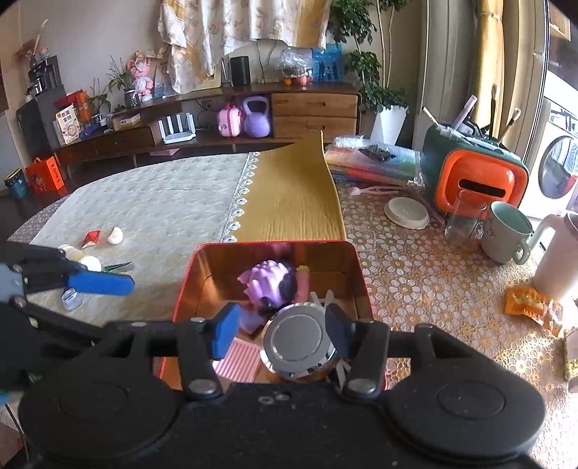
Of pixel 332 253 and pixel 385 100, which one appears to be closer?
pixel 332 253

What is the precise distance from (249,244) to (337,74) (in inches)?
66.89

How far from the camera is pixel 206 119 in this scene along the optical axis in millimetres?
1769

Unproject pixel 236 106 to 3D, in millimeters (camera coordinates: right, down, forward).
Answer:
(-299, -885, 1524)

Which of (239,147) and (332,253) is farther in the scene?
(239,147)

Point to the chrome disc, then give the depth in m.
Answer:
[298, 341], 0.227 m

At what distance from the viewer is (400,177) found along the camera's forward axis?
0.467 metres

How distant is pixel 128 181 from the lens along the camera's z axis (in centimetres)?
57.8

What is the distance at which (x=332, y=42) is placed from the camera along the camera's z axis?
1.273 meters

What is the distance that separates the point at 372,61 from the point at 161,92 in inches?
58.19

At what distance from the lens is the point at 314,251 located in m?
0.305

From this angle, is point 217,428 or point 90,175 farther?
point 90,175

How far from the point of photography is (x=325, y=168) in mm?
491

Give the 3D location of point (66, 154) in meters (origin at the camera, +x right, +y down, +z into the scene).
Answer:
(-1.876, -0.791, 1.659)

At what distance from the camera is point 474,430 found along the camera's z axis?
0.034 meters

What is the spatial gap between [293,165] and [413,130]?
1378 mm

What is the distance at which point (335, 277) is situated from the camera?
1.057 ft

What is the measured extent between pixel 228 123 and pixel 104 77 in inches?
51.65

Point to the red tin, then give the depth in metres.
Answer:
[356, 274], 0.278 metres
